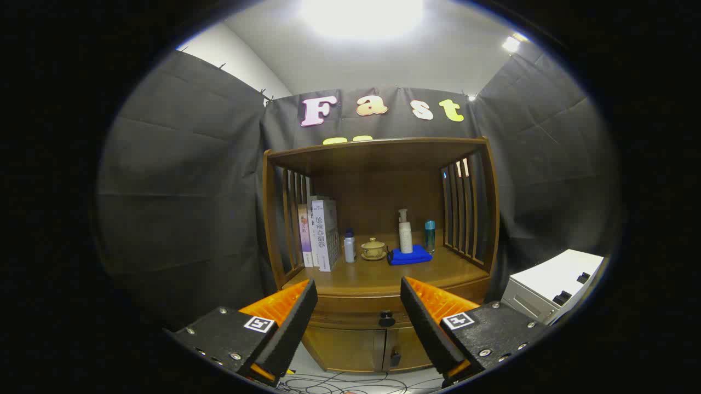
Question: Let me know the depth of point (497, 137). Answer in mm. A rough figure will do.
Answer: That's 959 millimetres.

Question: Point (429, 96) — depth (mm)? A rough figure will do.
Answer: Depth: 1252 millimetres.

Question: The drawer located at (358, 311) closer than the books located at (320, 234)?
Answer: yes

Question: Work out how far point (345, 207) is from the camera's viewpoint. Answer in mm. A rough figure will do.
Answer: Its depth is about 711 millimetres.

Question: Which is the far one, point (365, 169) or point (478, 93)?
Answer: Point (478, 93) is further away.

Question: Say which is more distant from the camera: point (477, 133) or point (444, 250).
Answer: Point (477, 133) is deeper.

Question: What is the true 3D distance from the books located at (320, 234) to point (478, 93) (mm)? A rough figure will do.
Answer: I'd say 1845 millimetres.

